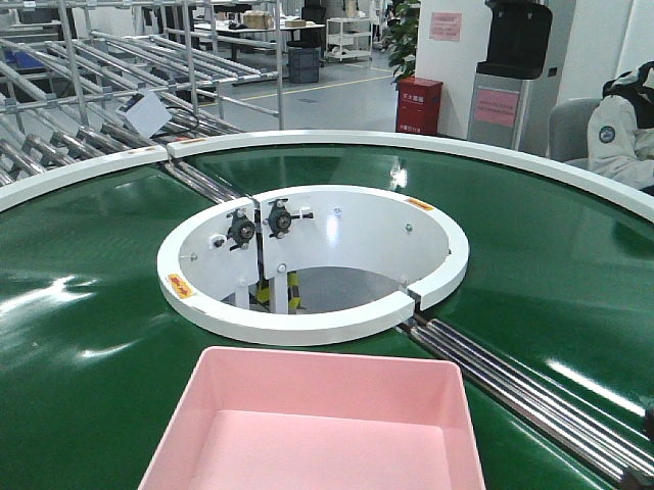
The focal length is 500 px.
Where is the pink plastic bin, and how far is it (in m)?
(238, 406), 0.678 m
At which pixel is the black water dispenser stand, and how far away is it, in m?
(513, 94), 3.283 m
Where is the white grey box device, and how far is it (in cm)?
(145, 111), 199.1 cm
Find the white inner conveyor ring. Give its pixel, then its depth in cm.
(287, 264), 136.1 cm
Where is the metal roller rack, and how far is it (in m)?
(81, 81), 2.183 m
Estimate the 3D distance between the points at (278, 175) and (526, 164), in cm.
75.9
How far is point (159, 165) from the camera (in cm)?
162.2
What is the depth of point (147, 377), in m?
0.752
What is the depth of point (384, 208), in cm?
126.8
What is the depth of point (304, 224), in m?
1.328
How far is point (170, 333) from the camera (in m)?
0.833
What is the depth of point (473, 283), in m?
0.975
